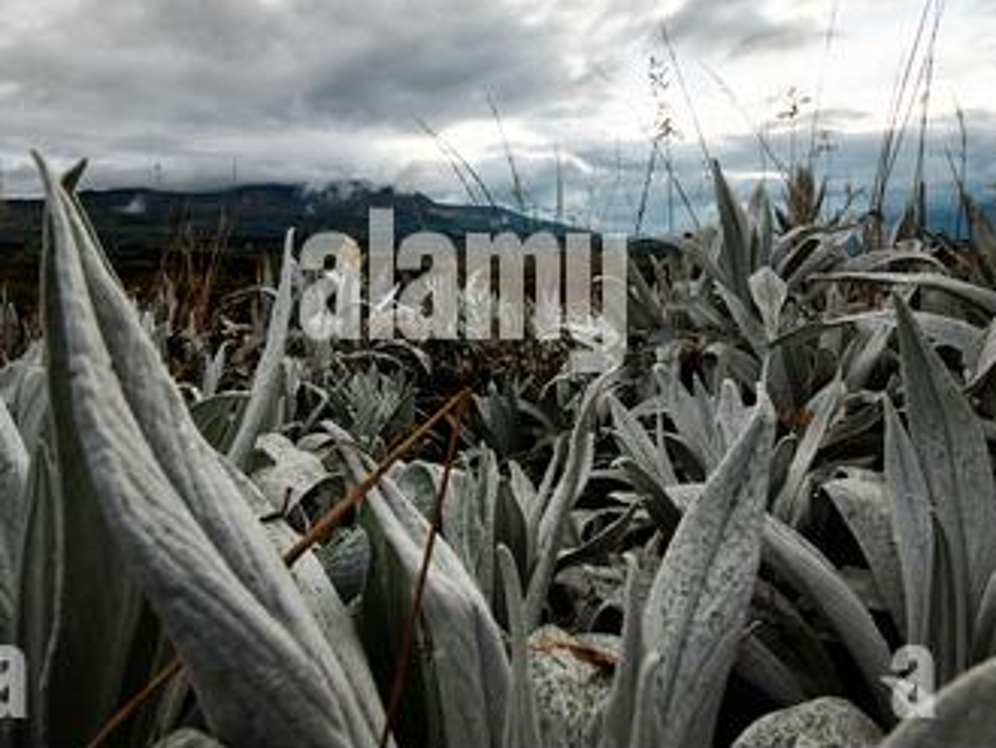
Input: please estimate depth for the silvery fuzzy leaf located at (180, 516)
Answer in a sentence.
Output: From where the picture was taken, the silvery fuzzy leaf located at (180, 516) is about 15.9 inches away.
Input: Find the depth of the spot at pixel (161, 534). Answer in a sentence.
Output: The distance between the lens and the spot at pixel (161, 534) is 15.4 inches.
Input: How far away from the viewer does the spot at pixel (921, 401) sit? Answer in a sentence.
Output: Relative to the camera, the spot at pixel (921, 401) sits at a depth of 23.4 inches.
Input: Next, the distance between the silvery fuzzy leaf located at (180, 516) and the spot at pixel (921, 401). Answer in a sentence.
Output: From the silvery fuzzy leaf located at (180, 516) to the spot at pixel (921, 401) it is 14.0 inches.
